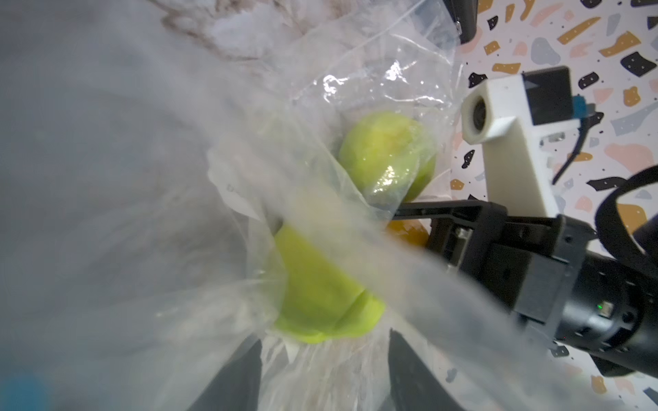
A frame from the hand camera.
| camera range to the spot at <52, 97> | 6.9cm |
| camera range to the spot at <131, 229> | 8.6cm |
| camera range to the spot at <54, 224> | 7.1cm |
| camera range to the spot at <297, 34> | 14.7cm |
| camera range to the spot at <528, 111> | 13.2cm |
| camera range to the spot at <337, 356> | 21.2cm |
